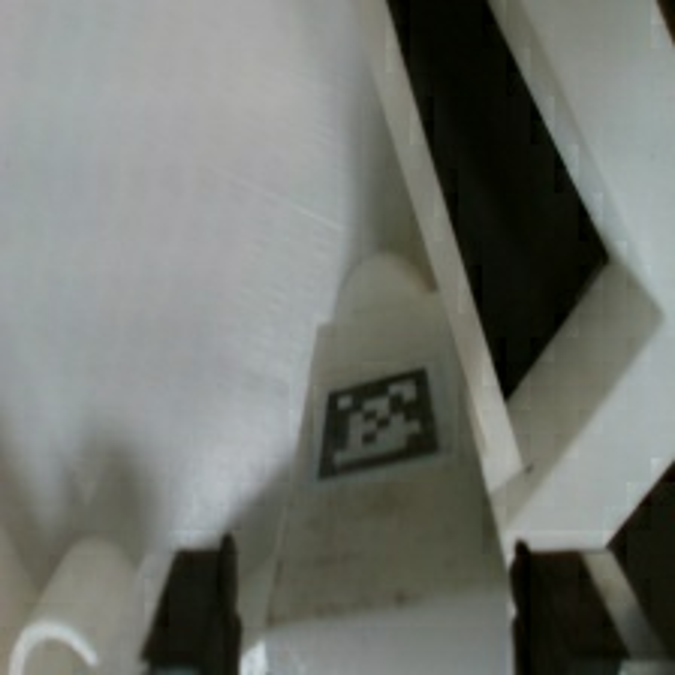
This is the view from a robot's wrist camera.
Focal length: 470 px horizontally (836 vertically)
measured depth of the spot at (52, 224) ... 14.4 cm
depth of the spot at (55, 197) ... 14.2 cm
depth at the spot at (230, 501) ... 16.3 cm
range the spot at (432, 260) to the spot at (357, 622) ... 7.9 cm
depth order the spot at (610, 471) vs the spot at (357, 622) - farther ... the spot at (610, 471)
